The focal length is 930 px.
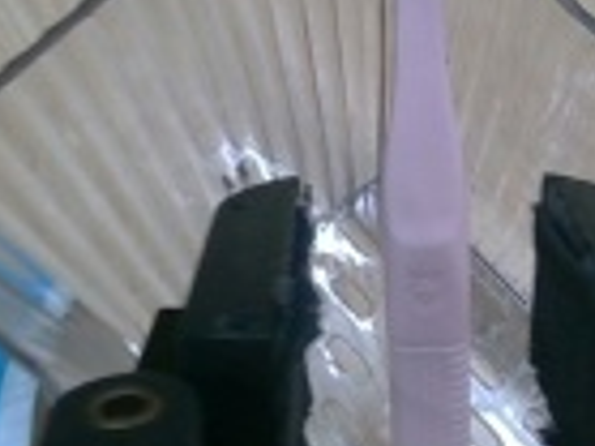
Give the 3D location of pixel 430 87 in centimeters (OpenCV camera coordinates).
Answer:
(1.8, -1.8, 12.1)

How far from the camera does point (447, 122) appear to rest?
0.111 metres

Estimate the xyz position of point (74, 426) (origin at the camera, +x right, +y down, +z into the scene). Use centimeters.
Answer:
(-1.6, 1.5, 6.9)

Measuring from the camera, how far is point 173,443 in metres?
0.067

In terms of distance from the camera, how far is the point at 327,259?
0.692ft

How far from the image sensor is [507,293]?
0.207 meters

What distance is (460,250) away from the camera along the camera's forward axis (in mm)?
114

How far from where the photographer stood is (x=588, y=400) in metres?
0.086

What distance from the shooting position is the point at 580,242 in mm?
91

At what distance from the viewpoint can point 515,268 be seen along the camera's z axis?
0.682 ft

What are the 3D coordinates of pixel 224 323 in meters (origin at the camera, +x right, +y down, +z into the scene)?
(-0.006, 0.008, 0.077)

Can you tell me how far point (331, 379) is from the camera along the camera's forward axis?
202mm
